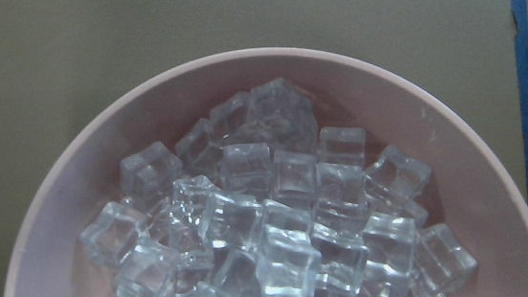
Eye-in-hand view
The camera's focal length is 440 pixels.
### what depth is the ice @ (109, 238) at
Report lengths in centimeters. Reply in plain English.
The estimated depth of the ice @ (109, 238) from the camera is 20.8 cm.

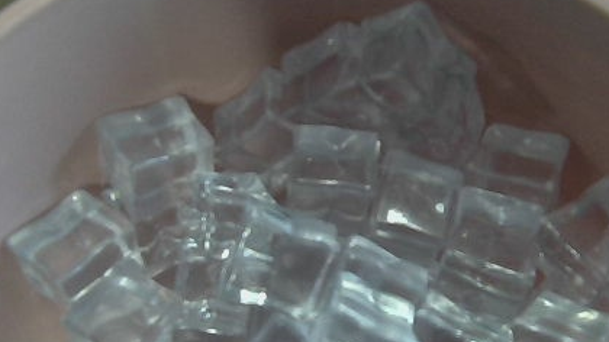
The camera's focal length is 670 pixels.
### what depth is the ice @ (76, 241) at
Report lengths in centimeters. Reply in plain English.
The estimated depth of the ice @ (76, 241) from the camera is 17.3 cm.

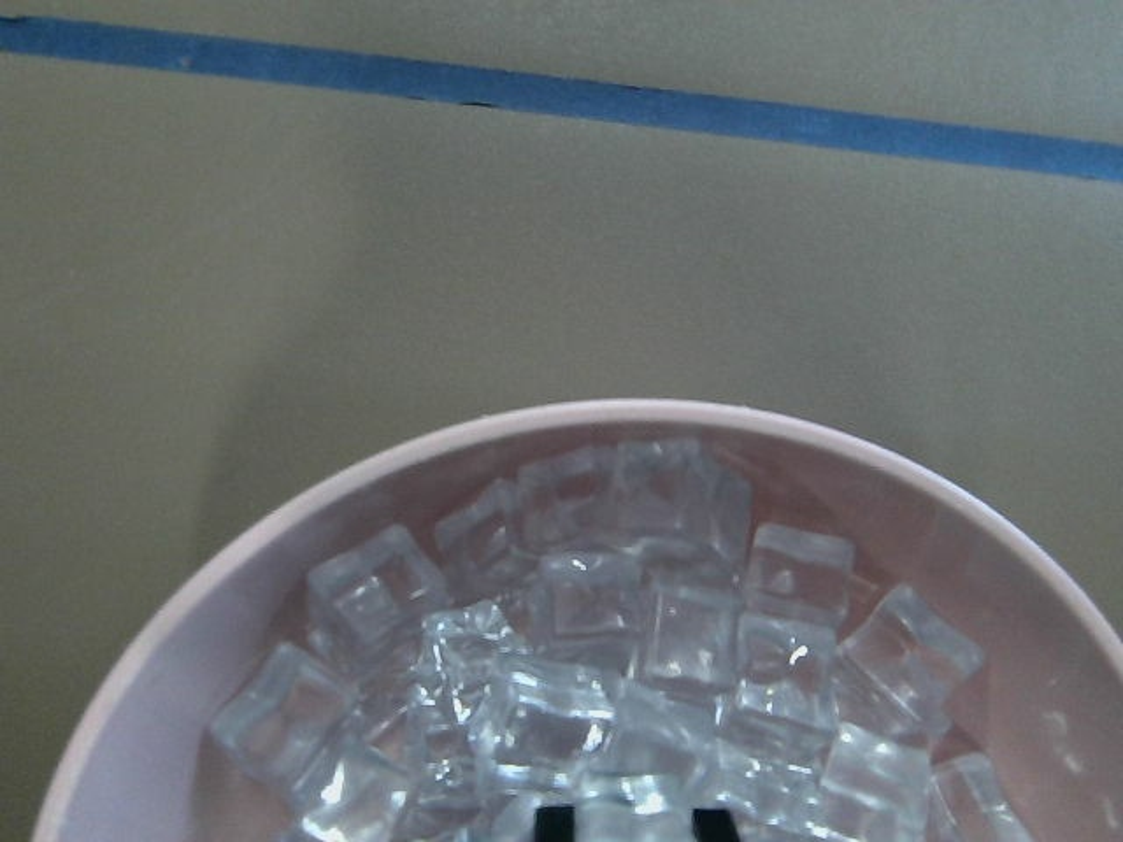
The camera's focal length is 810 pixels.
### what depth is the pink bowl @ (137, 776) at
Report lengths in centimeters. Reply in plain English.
The estimated depth of the pink bowl @ (137, 776) from the camera is 14.8 cm.

